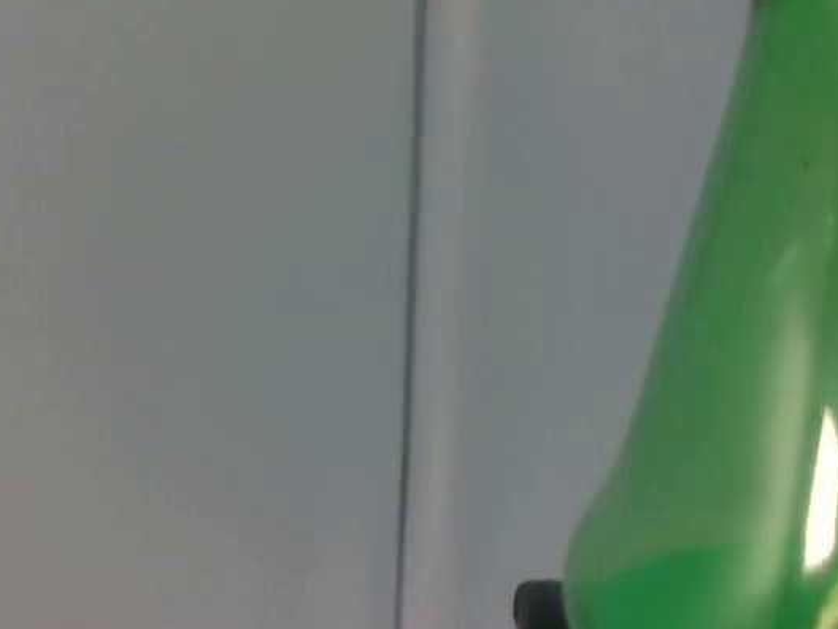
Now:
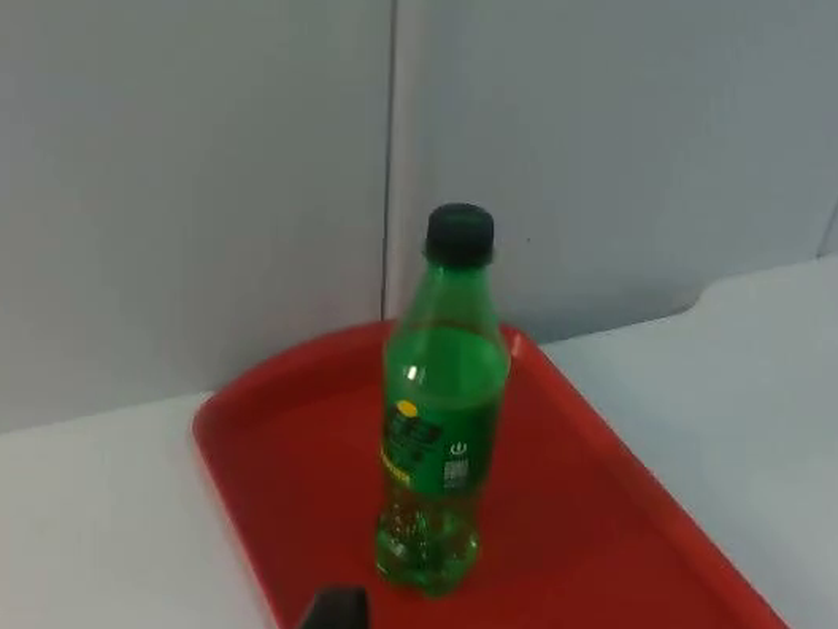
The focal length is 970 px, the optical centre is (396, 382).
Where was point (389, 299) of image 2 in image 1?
out of view
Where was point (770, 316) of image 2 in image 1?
out of view
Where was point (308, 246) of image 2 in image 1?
out of view
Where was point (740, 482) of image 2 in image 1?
out of view
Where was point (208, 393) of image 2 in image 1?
out of view
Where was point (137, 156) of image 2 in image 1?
out of view
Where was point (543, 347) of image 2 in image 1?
out of view
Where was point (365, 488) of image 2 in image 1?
out of view
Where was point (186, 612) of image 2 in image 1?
out of view
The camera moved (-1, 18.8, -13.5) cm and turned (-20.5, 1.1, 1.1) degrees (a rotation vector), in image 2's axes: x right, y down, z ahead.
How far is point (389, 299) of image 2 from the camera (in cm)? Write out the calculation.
Same point in image 1: out of view, so can't triangulate
Depth ~ 68.3 cm
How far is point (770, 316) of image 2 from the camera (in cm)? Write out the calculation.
Same point in image 1: out of view, so can't triangulate
Depth ~ 77.9 cm
